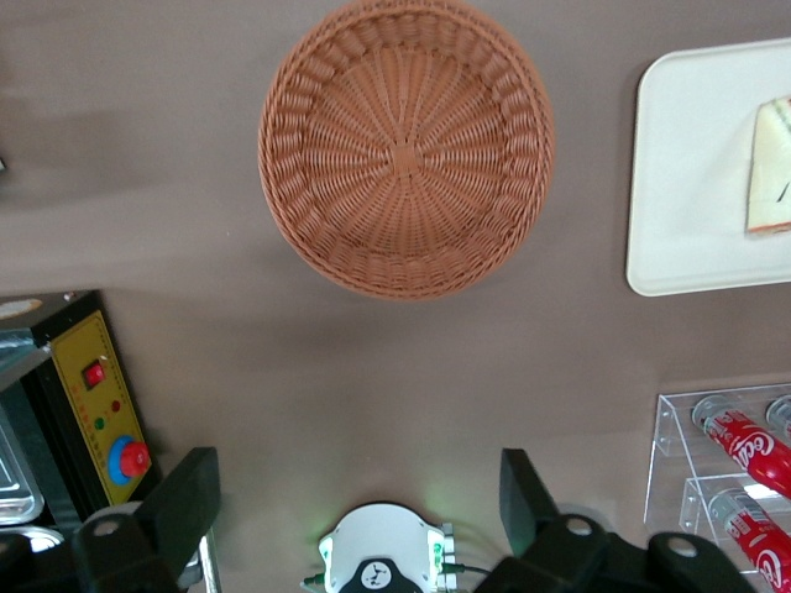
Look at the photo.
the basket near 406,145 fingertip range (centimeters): 41
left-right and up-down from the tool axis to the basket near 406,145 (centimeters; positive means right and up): (2, 16)
